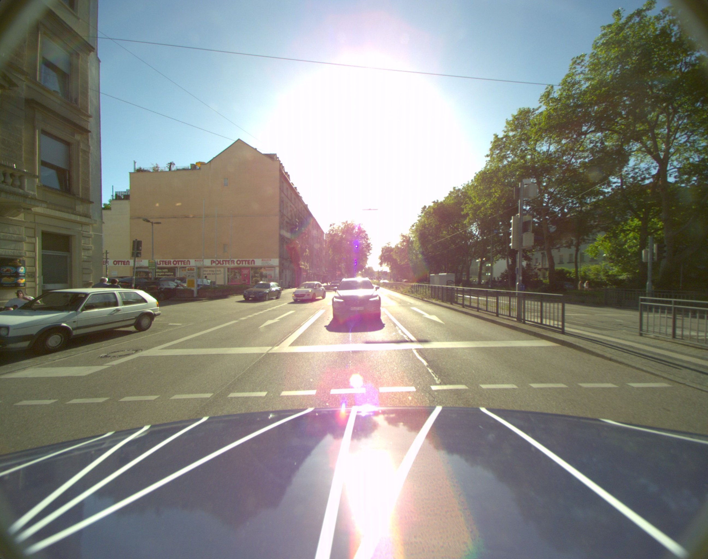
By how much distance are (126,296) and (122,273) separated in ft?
145

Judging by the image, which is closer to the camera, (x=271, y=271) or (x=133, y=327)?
(x=133, y=327)

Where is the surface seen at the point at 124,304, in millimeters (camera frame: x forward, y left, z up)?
(8600, 7981, -766)

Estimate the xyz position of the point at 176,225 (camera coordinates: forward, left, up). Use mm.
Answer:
(38444, 27709, 8719)

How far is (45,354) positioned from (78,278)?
21.3ft

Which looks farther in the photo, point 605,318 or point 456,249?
point 456,249

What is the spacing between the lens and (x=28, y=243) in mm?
8535

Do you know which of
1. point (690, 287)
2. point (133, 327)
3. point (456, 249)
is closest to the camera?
point (133, 327)

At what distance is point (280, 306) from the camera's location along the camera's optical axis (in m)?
16.6

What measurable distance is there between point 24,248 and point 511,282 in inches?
1667

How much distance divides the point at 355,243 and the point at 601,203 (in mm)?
52306

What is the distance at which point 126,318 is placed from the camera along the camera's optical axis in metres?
7.53

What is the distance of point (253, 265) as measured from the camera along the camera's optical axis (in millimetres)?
37232

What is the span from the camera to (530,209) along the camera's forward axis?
30254 mm

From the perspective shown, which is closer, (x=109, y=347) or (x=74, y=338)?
(x=74, y=338)

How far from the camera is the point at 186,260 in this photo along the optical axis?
126 feet

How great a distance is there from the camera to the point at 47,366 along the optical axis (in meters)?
5.33

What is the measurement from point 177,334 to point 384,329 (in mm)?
7015

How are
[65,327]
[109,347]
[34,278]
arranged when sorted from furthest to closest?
[34,278] → [109,347] → [65,327]

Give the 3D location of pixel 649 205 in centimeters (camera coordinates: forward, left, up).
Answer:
(2211, -2618, 687)

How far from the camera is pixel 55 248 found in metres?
9.45

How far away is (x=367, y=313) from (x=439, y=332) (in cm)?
298

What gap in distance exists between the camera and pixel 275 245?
36796 millimetres
